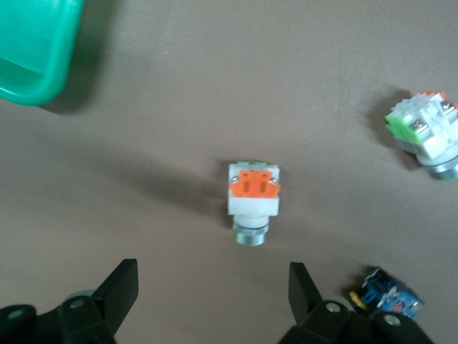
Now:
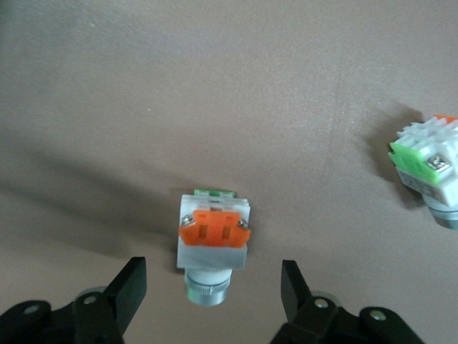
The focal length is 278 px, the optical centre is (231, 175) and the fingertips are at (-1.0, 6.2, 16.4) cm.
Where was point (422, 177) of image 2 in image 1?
[410, 139]
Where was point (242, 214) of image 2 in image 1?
[274, 173]
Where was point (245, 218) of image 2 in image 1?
[276, 176]
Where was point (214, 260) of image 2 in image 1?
[255, 209]
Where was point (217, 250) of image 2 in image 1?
[256, 200]
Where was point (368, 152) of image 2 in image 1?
[369, 125]
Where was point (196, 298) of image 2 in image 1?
[242, 239]
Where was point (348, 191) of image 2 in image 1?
[356, 157]
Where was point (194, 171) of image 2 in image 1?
[236, 147]
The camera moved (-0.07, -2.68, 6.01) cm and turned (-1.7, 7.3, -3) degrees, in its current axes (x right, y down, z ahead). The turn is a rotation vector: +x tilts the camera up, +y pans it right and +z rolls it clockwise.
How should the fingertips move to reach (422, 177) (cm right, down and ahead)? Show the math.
In image 1: (410, 139)
Lens distortion: small
With the camera's turn undone = (410, 139) rotated by (1.7, -7.3, 3) degrees = (366, 141)
Parallax in x = 366 − 422 = -56 px
Pixels from centre = 366 − 231 = 135 px
Depth = (focal length × move right − pixels from centre × move ahead) ÷ parallax = (278 × (-0.07) − 135 × 6.01) ÷ (-56) = (-19.46 − 811.35) ÷ (-56) = -830.81 ÷ (-56) = 14.8 cm
Right of the camera = (x − centre x) × depth ÷ focal length = (422 − 231) × 14.8 ÷ 278 = 10.2 cm
Down from the camera = (y − centre y) × depth ÷ focal length = (177 − 175) × 14.8 ÷ 278 = 0.1 cm
Offset = (right, down, depth) − fingertips = (10.2, 0.1, 14.8) − (-1.0, 6.2, 16.4) = (11.2, -6.1, -1.6) cm
Between the fingers? no
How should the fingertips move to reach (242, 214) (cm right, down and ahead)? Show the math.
In image 1: (274, 173)
Lens distortion: small
With the camera's turn undone = (274, 173) rotated by (1.7, -7.3, 3) degrees = (239, 166)
Parallax in y = 166 − 214 = -48 px
Pixels from centre = 166 − 175 = -9 px
Depth = (focal length × move down − pixels from centre × move ahead) ÷ parallax = (278 × (-2.68) − (-9) × 6.01) ÷ (-48) = (-745.04 − (-54.09)) ÷ (-48) = -690.95 ÷ (-48) = 14.4 cm
Right of the camera = (x − centre x) × depth ÷ focal length = (242 − 231) × 14.4 ÷ 278 = 0.6 cm
Down from the camera = (y − centre y) × depth ÷ focal length = (214 − 175) × 14.4 ÷ 278 = 2.0 cm
Offset = (right, down, depth) − fingertips = (0.6, 2.0, 14.4) − (-1.0, 6.2, 16.4) = (1.6, -4.2, -2.0) cm
Between the fingers? no
